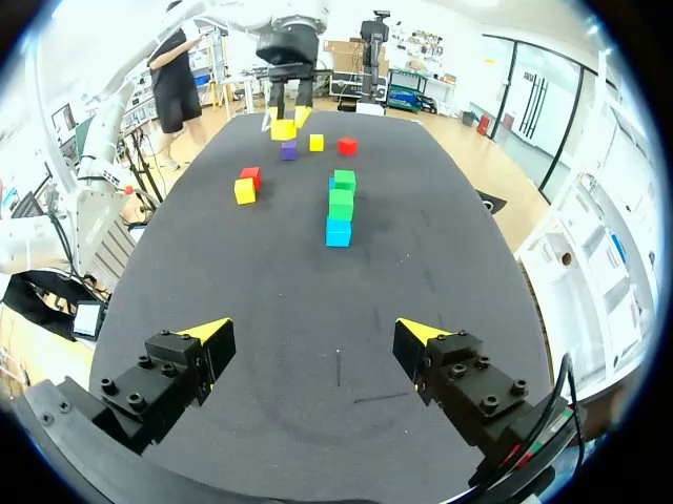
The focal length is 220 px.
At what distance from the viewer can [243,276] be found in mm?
266

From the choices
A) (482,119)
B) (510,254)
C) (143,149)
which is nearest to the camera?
(510,254)

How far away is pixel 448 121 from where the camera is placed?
3267 millimetres

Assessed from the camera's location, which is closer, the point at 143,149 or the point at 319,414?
the point at 319,414

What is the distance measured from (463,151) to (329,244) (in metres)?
3.097

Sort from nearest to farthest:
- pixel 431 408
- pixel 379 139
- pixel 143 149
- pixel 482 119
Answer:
pixel 431 408, pixel 379 139, pixel 143 149, pixel 482 119

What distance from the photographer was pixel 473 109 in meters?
3.357

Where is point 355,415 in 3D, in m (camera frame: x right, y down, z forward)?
(0.033, 0.166, 0.168)

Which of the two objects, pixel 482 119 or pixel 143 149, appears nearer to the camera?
pixel 143 149

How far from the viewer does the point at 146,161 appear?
2.067 m

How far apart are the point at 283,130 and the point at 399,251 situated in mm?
253

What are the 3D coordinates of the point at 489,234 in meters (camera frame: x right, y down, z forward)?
(0.312, -0.019, 0.329)

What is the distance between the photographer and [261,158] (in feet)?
1.486

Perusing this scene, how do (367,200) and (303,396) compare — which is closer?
(303,396)

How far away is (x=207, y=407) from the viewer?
16.0 centimetres

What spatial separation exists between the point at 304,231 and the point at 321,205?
0.206 ft

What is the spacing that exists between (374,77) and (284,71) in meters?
2.414

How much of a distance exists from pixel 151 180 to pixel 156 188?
83mm

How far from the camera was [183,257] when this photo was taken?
0.280 meters

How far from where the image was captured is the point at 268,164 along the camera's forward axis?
17.16 inches

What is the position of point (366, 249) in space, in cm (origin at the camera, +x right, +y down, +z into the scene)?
(6.0, 0.6, 30.0)

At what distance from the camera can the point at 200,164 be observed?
44.5cm

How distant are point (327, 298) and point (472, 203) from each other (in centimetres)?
37.0
